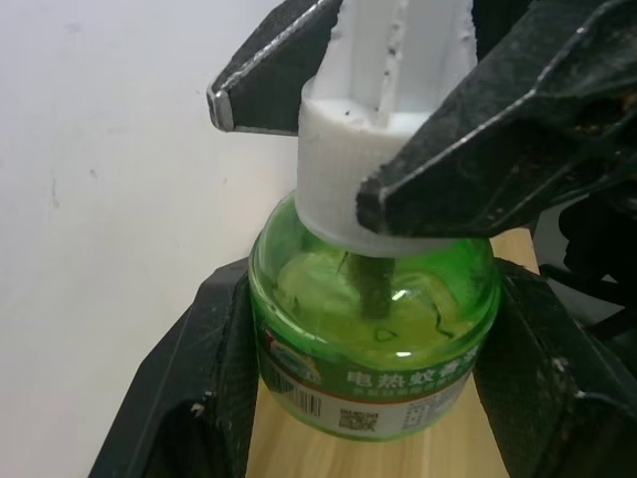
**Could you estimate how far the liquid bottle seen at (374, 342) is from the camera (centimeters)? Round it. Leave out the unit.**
6

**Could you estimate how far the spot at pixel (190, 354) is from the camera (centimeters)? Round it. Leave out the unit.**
6

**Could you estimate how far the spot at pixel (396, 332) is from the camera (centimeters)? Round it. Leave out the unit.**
6

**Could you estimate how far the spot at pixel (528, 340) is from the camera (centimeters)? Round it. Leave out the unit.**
6

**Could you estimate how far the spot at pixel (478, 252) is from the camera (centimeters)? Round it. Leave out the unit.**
7

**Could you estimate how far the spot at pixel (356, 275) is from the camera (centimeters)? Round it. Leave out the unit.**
6

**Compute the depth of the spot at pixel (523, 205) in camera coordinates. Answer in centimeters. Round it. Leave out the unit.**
6

